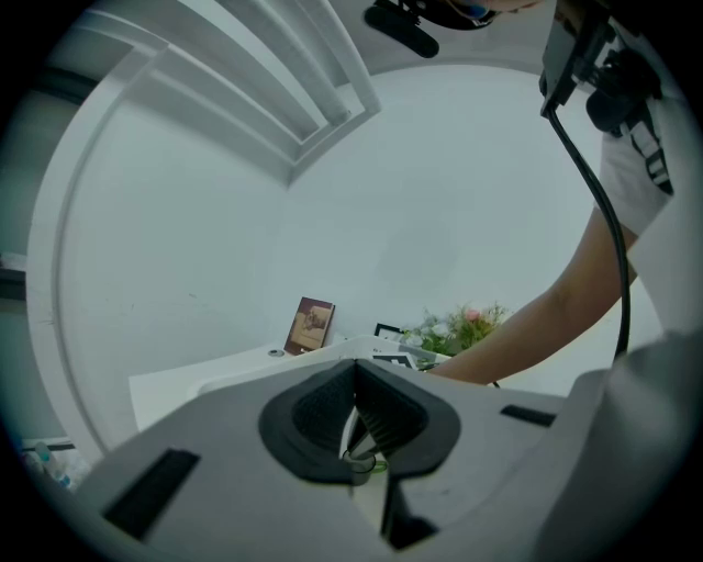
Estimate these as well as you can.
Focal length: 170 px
Okay, the spot at (x=409, y=258) versus the spot at (x=459, y=338): which one's closer to the camera? Reply in plain English.
=> In this photo, of the spot at (x=409, y=258) and the spot at (x=459, y=338), the one closer to the camera is the spot at (x=459, y=338).
How far into the scene is the spot at (x=264, y=301), counting from the camera? No need to be exact. Reply in plain English.
=> The spot at (x=264, y=301) lies at roughly 86cm from the camera.
How far is the spot at (x=260, y=344) from me, looking through this camera? No need to be exact. Reply in plain English.
=> The camera is separated from the spot at (x=260, y=344) by 86cm.
